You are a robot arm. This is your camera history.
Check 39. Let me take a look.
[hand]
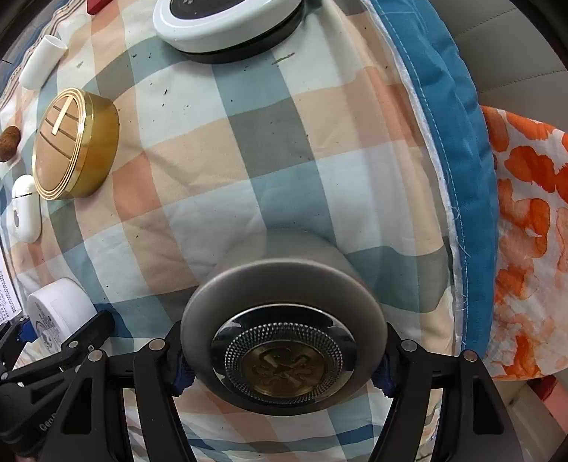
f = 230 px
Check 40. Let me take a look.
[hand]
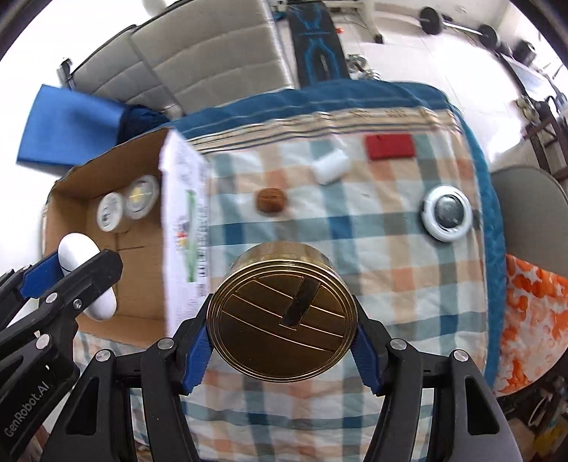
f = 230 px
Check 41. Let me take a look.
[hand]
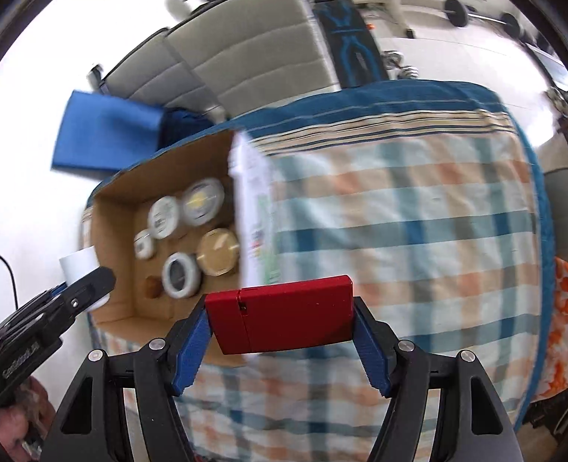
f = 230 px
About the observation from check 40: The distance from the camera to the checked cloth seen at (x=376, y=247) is 274 millimeters.
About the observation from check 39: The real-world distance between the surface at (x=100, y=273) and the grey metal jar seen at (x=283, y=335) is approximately 116 millimeters.
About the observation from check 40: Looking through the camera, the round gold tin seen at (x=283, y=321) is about 89 millimeters away.
